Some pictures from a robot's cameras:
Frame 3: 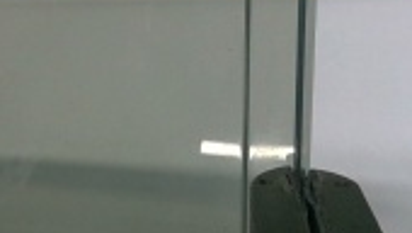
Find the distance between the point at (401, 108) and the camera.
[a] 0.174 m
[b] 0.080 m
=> a
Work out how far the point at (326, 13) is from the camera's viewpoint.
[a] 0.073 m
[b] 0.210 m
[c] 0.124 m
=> b
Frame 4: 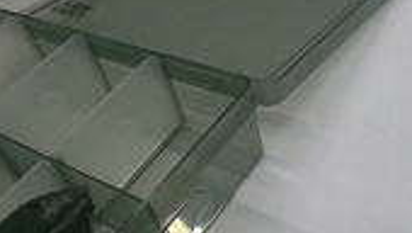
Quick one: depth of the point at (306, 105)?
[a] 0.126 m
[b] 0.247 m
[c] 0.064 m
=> b
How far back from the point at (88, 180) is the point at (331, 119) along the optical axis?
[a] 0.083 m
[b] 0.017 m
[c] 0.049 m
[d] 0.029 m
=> c
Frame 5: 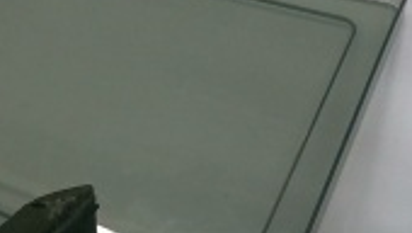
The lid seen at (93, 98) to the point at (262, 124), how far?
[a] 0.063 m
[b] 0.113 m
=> a
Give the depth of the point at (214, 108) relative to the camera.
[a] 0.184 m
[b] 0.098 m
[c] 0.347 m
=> a
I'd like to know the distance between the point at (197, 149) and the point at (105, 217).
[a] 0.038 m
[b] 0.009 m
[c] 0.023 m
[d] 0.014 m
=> a
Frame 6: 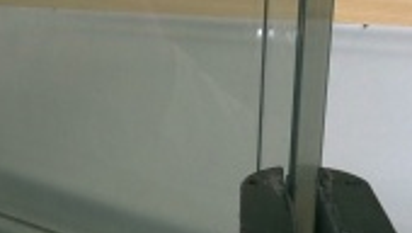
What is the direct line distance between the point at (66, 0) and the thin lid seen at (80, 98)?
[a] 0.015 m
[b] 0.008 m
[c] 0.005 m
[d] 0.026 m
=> d
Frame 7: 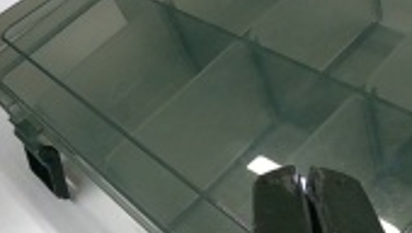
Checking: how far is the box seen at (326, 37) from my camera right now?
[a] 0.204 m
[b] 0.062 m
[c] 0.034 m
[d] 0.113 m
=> a
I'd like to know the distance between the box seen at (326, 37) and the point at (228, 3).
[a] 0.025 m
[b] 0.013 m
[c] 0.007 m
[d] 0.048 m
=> d
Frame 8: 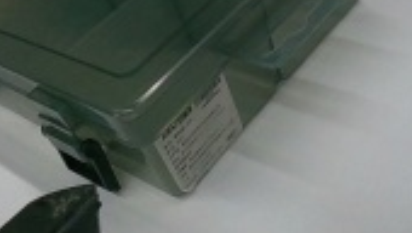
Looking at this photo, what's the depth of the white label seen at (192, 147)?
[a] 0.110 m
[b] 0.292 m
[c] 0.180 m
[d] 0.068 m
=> c
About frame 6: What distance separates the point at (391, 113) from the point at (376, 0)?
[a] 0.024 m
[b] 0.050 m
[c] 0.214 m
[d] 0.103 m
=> d
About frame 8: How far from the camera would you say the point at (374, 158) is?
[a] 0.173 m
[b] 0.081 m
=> a
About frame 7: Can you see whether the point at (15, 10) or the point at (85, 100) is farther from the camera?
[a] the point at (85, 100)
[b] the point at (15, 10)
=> b
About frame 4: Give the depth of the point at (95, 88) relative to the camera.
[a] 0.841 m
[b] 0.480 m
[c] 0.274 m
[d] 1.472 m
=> c
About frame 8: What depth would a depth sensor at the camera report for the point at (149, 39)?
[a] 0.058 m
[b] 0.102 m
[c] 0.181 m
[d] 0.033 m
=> c
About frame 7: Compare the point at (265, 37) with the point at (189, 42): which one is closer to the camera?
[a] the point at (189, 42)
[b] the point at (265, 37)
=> b
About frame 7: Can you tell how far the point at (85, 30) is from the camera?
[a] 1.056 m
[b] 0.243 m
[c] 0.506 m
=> b
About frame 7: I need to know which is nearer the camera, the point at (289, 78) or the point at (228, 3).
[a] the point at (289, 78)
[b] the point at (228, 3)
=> a
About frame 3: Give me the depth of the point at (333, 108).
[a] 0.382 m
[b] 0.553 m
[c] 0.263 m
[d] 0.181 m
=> d
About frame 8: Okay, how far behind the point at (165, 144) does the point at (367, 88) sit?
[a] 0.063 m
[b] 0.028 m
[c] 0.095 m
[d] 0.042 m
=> b
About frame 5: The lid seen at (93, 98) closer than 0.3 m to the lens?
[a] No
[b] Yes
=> b
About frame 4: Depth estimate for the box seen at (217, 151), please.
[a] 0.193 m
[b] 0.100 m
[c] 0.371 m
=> a
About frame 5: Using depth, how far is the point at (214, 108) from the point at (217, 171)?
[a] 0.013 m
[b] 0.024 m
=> b
